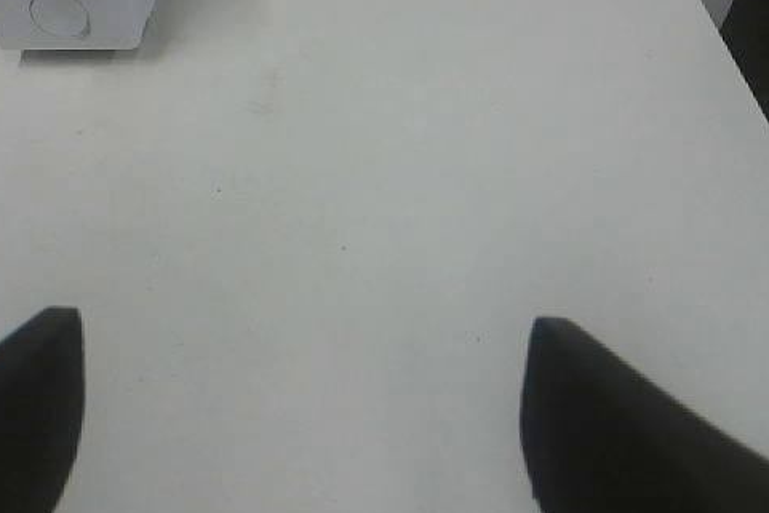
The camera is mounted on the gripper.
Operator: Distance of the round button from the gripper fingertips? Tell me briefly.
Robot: Around 16.6in to the round button.
